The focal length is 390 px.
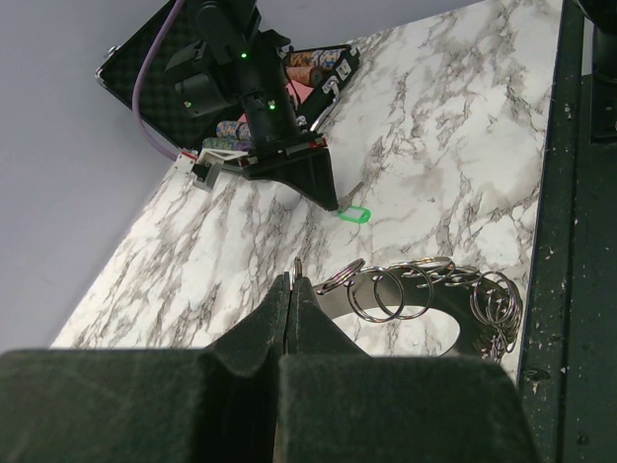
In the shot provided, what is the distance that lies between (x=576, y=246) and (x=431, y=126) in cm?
24.5

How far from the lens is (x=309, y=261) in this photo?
483mm

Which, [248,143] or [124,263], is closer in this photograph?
[248,143]

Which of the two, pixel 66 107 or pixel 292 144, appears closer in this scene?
pixel 292 144

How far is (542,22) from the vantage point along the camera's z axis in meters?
0.53

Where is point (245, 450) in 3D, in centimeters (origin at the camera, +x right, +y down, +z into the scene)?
(-0.9, 3.3, 5.6)

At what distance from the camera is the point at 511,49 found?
1.733 feet

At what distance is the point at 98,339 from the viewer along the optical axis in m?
0.61

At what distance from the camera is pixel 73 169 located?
70.4 centimetres

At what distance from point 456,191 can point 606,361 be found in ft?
0.71

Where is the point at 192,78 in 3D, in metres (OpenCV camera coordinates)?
(-0.128, -0.169, 0.428)

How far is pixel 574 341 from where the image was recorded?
11.76 inches

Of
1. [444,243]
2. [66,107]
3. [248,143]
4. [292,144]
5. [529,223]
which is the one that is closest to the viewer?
[529,223]

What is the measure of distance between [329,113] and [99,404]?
663 millimetres

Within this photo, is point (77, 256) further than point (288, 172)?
Yes

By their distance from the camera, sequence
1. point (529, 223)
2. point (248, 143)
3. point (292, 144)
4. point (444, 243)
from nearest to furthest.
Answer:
point (529, 223)
point (444, 243)
point (292, 144)
point (248, 143)

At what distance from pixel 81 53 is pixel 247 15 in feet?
1.70

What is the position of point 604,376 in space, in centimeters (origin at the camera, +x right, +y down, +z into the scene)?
(21.6, 10.6, 27.6)

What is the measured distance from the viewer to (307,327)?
0.09 m

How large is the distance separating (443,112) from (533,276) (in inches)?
10.61

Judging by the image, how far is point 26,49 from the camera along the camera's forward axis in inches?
25.22

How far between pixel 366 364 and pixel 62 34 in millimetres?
863

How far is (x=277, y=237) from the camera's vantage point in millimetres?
538
